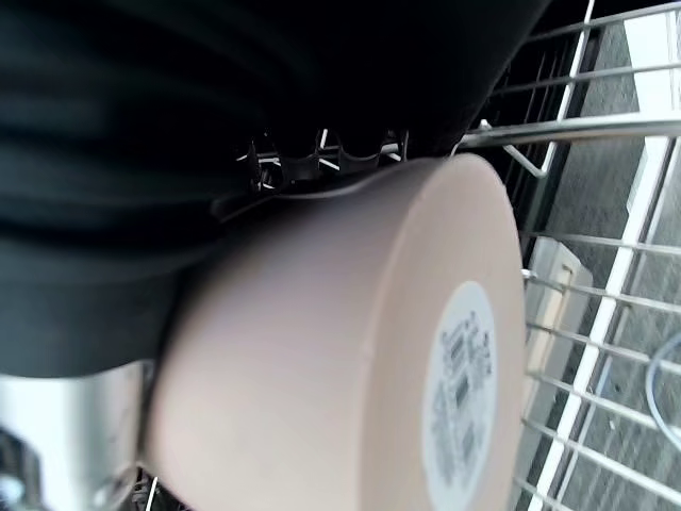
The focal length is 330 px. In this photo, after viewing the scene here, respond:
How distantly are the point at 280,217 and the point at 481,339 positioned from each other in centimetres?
6.5

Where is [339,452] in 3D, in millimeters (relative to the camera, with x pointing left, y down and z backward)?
(-2, 30, -55)

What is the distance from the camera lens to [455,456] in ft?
0.281

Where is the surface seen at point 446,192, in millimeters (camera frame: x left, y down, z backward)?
(-27, -18, -74)

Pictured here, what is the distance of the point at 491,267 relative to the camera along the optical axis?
9.6 centimetres

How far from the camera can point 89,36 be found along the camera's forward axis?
3.7 centimetres

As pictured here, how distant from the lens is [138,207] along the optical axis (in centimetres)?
5.0

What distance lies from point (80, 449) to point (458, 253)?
0.285 ft

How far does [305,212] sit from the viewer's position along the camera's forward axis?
0.078 metres

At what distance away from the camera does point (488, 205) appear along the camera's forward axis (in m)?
0.093

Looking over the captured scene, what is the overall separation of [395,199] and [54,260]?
0.058 m

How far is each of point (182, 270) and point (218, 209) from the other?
1.6cm

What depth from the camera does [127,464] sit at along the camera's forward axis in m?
0.068

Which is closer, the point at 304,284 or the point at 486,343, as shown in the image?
the point at 304,284

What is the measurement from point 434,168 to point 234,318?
0.053m

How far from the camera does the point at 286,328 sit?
6.3 cm

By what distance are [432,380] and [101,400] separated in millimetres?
65

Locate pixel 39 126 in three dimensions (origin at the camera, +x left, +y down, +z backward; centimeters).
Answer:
(3.5, -1.8, -4.0)

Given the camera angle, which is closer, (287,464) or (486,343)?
(287,464)

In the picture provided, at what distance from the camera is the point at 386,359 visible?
0.198 feet

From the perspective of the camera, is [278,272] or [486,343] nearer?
[278,272]
